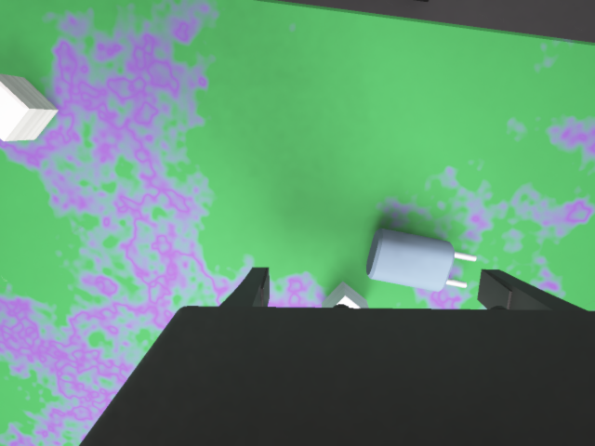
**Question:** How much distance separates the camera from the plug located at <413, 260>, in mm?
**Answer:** About 214 mm

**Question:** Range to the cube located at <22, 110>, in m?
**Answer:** About 0.196 m

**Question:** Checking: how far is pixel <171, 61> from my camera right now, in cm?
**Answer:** About 20.9 cm

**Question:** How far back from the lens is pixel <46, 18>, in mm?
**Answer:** About 206 mm

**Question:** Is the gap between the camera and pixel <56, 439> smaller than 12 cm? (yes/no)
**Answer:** No

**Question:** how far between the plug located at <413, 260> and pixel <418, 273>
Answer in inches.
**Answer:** About 0.4 in

